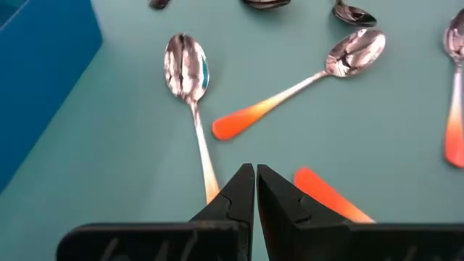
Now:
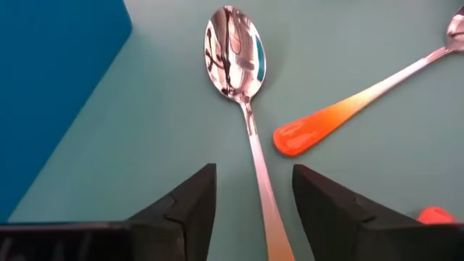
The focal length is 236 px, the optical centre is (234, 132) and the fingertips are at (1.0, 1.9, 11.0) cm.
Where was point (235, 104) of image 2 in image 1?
[186, 104]
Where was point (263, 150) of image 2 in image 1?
[205, 137]
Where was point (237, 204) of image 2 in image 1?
[187, 174]
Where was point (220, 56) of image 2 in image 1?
[177, 71]
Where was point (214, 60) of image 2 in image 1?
[172, 74]
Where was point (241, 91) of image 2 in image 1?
[190, 95]
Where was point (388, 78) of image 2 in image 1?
[288, 89]
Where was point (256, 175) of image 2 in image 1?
[200, 154]
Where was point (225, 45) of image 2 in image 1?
[180, 63]
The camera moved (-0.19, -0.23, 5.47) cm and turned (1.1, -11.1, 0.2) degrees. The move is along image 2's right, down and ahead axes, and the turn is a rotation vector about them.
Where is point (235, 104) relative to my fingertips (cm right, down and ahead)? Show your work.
Same point in image 1: (186, 104)
Lens distortion: small
Corrected for the turn = (186, 104) rotated by (-1.1, 11.1, -0.2) degrees = (232, 109)
Disparity in y = 109 - 104 = 5 px, too small to triangulate
Estimated depth ~ 12.7 cm
Right of the camera = (x - centre x) * depth / focal length = (235 - 234) * 12.7 / 236 = 0.1 cm
Down from the camera = (y - centre y) * depth / focal length = (104 - 132) * 12.7 / 236 = -1.5 cm
Offset = (right, down, depth) - fingertips = (0.1, -1.5, 12.7) - (1.0, 1.9, 11.0) = (-0.9, -3.4, 1.7) cm
Would the fingertips close on that exact spot? no
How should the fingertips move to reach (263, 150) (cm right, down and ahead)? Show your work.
Same point in image 1: (205, 137)
Lens distortion: small
Corrected for the turn = (205, 137) rotated by (-1.1, 11.1, -0.2) degrees = (251, 142)
Disparity in x = 251 - 263 = -12 px
Pixels from centre = 251 - 234 = 17 px
Depth = (focal length * move right - pixels from centre * move ahead) / disparity = (236 * (-0.19) - 17 * 5.47) / (-12) = (-44.84 - 92.99) / (-12) = -137.83 / (-12) = 11.5 cm
Right of the camera = (x - centre x) * depth / focal length = (263 - 234) * 11.5 / 236 = 1.4 cm
Down from the camera = (y - centre y) * depth / focal length = (150 - 132) * 11.5 / 236 = 0.9 cm
Offset = (right, down, depth) - fingertips = (1.4, 0.9, 11.5) - (1.0, 1.9, 11.0) = (0.4, -1.0, 0.5) cm
Would the fingertips close on that exact spot? maybe
